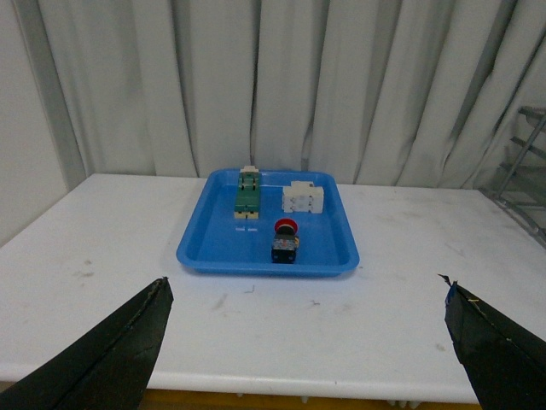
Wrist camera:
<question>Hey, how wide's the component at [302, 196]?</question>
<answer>7.5 cm.</answer>
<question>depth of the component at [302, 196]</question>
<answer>62.7 cm.</answer>
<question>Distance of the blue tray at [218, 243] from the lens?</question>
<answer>55.1 cm.</answer>
